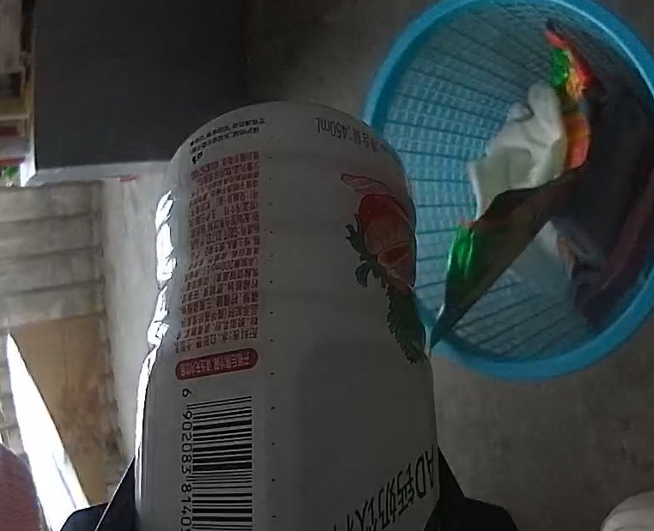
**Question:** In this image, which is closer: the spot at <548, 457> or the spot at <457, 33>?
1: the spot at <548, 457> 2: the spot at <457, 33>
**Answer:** 2

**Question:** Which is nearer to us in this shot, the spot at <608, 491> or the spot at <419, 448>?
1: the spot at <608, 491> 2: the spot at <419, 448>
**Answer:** 2

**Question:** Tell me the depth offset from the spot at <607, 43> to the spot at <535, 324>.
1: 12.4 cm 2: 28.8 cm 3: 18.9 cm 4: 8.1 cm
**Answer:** 4

